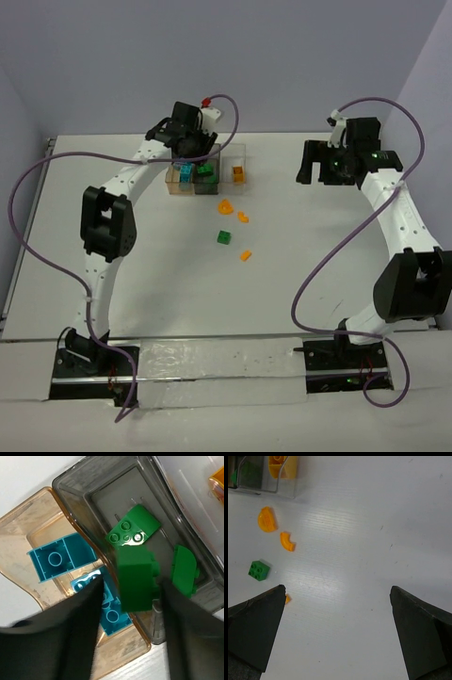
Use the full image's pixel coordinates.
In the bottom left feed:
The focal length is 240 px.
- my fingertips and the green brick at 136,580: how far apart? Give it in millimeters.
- 15 mm
